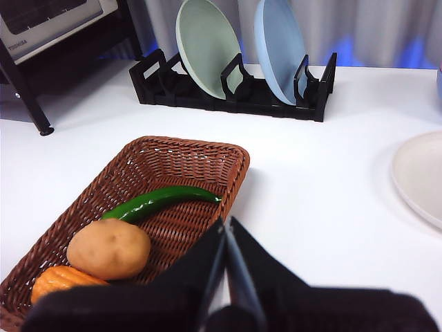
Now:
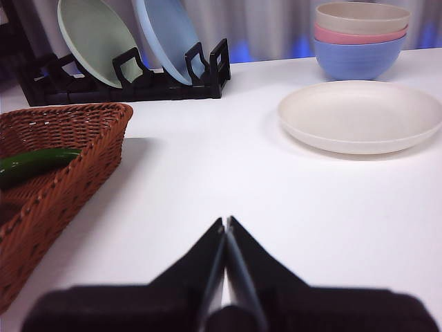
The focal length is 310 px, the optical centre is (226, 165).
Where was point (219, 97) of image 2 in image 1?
[323, 119]
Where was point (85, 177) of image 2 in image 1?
hidden
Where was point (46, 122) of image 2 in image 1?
[169, 151]
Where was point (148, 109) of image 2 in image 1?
[251, 125]
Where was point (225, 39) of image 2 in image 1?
[335, 54]
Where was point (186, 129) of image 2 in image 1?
[290, 162]
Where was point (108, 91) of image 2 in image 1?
[213, 101]
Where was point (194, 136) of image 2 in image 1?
[299, 174]
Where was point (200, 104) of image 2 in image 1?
[302, 127]
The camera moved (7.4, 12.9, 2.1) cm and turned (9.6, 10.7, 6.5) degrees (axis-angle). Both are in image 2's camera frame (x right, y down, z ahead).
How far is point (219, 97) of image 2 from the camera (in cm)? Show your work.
Same point in image 1: (323, 119)
Lens distortion: small
With the camera's turn undone = (323, 119) rotated by (-9.6, -10.7, -6.5) degrees = (259, 165)
Shift in y = 165 − 97 = 68 px
Pixels from centre = 165 − 165 = 0 px
Depth = (focal length × move down − pixels from centre × move ahead) ÷ shift = (310 × 12.9 − 0 × 2.1) ÷ 68 = (3999 − 0) ÷ 68 = 3999 ÷ 68 = 58.8 cm
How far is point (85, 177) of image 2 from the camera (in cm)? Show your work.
Same point in image 1: hidden, so can't triangulate
Depth ≈ 31.6 cm
